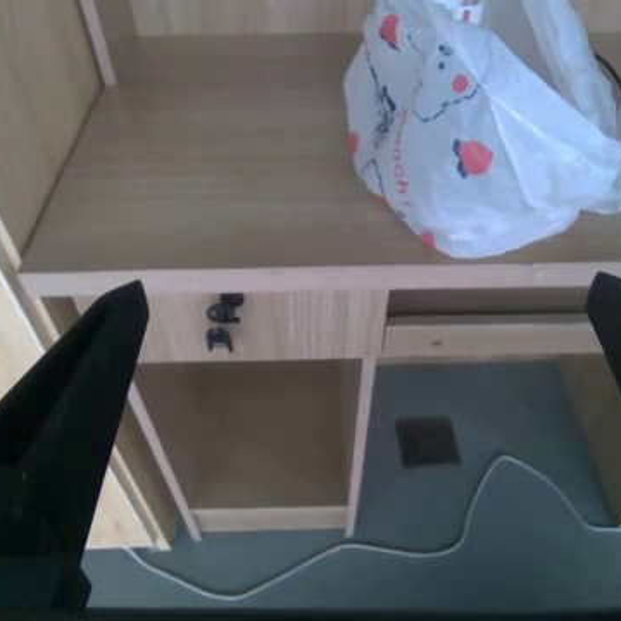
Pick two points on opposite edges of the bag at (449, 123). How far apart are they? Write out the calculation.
Actual size ≈ 23.0 cm
Edges: (353, 156), (600, 73)
Size in the image = sqrt((600 - 353)^2 + (156 - 73)^2) = 261 px
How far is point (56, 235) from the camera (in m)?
0.480
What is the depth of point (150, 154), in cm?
55.7
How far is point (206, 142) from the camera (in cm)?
57.3
